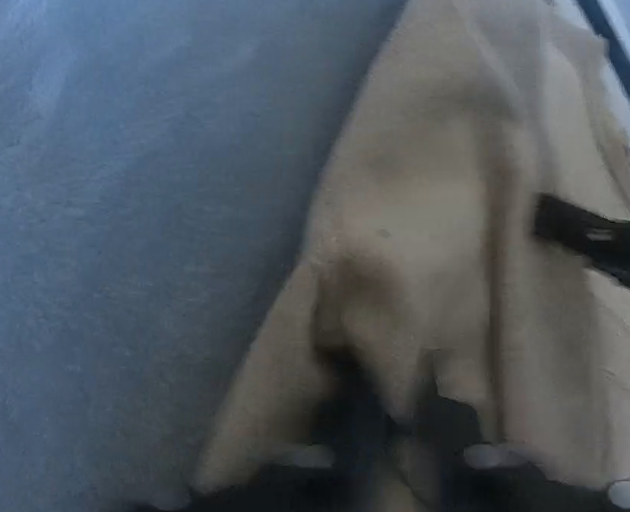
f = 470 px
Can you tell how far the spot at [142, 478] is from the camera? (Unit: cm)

Close to 8 cm.

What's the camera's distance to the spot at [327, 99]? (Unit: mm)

About 117 mm.

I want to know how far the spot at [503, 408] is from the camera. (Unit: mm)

The spot at [503, 408] sits about 128 mm away.

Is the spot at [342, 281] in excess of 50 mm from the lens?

yes

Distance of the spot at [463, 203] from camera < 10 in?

yes

